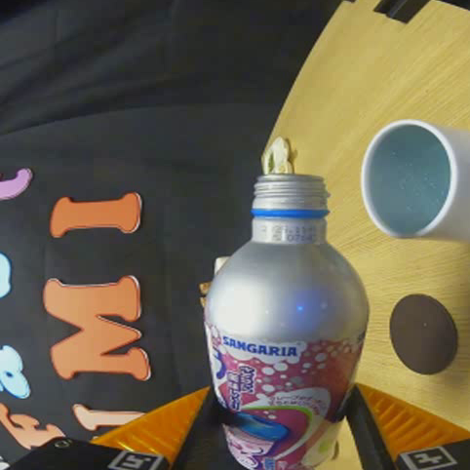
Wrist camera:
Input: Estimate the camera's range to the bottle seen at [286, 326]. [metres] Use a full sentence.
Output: The range from the camera to the bottle seen at [286, 326] is 0.094 m.
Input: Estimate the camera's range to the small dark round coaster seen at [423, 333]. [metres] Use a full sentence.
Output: The range from the camera to the small dark round coaster seen at [423, 333] is 0.216 m.
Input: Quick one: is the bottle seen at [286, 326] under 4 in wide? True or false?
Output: True
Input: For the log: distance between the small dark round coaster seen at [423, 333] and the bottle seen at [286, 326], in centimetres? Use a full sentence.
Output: The 3D distance between the small dark round coaster seen at [423, 333] and the bottle seen at [286, 326] comes to 16.6 cm.
